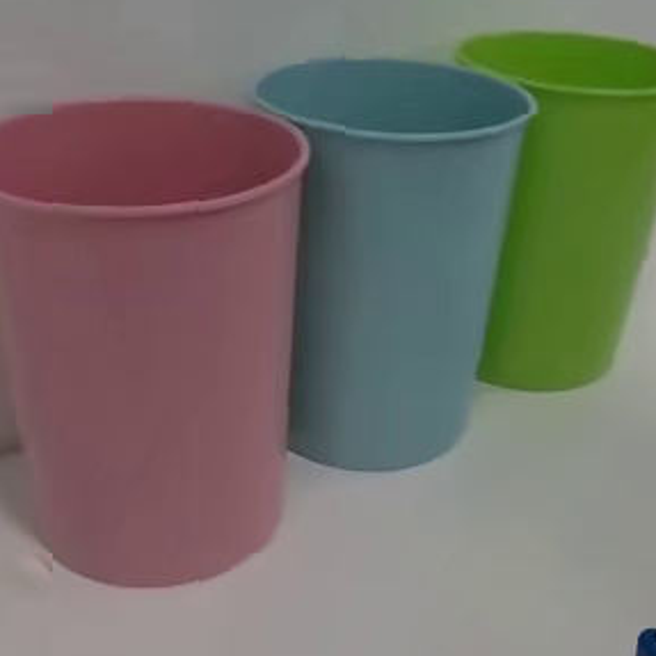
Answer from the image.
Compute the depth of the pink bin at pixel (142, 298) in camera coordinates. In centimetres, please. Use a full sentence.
The camera sees the pink bin at pixel (142, 298) at a depth of 38.8 cm.

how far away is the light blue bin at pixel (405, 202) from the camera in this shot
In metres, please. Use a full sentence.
The light blue bin at pixel (405, 202) has a depth from the camera of 0.476 m.

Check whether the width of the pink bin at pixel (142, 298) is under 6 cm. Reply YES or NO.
NO

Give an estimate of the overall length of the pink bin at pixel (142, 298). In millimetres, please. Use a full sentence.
Along its longest axis, the pink bin at pixel (142, 298) measures 266 mm.

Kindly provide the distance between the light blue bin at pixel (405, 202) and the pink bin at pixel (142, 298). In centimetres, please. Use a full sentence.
Measured in 3D, the distance from the light blue bin at pixel (405, 202) to the pink bin at pixel (142, 298) is 16.3 cm.

